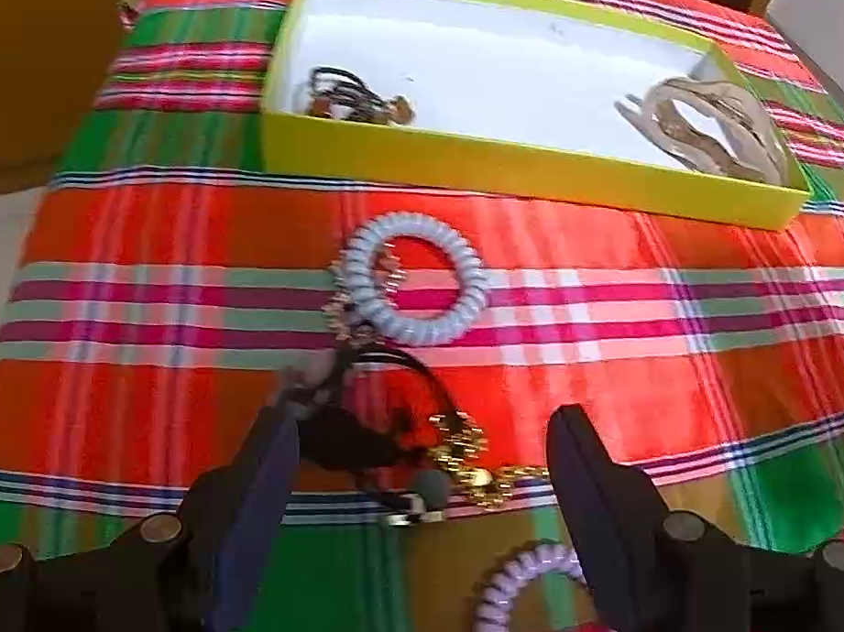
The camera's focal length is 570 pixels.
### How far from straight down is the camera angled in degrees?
33

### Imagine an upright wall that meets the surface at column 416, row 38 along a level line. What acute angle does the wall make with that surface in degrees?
89

